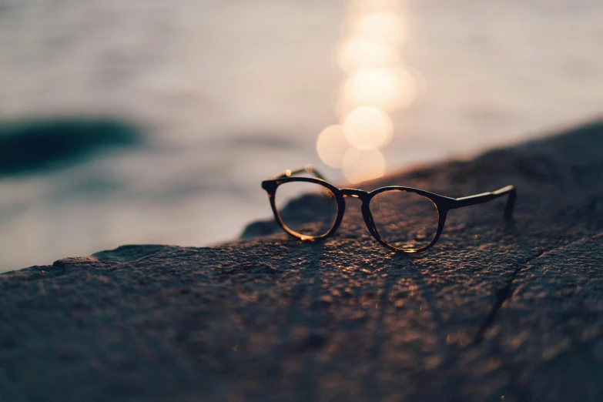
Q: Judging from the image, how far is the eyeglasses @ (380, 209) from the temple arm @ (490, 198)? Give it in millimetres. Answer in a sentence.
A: I get 75 mm.
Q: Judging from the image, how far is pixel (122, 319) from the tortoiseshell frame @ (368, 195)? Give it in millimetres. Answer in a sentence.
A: I get 182 mm.
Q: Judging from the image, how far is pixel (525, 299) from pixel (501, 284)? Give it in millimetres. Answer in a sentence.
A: I get 17 mm.
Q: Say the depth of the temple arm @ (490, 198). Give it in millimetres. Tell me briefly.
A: 400 mm, roughly.
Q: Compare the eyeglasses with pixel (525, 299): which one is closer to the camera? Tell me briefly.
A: Pixel (525, 299).
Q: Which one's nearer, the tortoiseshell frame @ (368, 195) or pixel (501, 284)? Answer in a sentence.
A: I'd say pixel (501, 284).
